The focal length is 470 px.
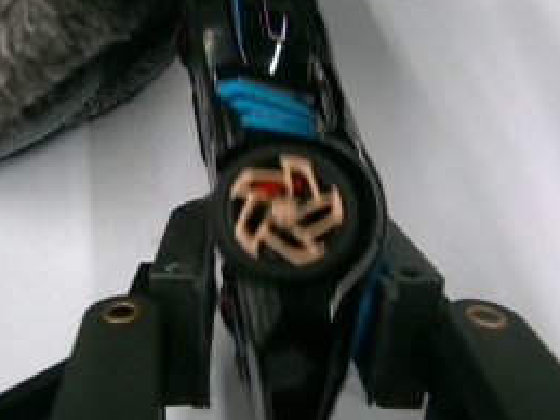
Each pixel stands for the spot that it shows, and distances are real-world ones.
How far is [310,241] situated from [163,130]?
0.343 ft

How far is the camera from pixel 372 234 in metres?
0.063

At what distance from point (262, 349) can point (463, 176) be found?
0.108 meters

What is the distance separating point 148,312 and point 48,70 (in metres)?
0.084

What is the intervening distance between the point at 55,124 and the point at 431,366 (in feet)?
0.401

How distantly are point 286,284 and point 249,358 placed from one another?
0.014 m

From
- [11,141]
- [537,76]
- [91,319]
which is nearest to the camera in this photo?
[91,319]

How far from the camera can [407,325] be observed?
7.2 centimetres

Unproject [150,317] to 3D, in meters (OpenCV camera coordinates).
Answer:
(-0.018, 0.015, 0.065)

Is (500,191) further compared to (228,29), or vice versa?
(500,191)

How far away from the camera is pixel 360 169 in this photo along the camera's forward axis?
6.3 cm

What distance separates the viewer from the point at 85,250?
13.3 cm

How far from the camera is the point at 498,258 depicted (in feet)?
0.461

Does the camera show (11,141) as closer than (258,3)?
No

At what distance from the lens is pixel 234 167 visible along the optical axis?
0.197 ft

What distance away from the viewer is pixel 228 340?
0.365ft

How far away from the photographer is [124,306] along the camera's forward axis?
0.220 feet

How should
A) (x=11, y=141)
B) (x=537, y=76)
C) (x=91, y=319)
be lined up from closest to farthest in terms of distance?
(x=91, y=319)
(x=11, y=141)
(x=537, y=76)

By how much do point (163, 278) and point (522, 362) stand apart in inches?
1.91

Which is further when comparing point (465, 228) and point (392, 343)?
point (465, 228)

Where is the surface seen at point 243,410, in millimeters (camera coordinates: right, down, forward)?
(-10, 51, 120)

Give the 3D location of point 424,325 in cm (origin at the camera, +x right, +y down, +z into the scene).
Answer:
(2.1, 1.7, 7.3)

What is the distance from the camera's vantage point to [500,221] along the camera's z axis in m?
0.145
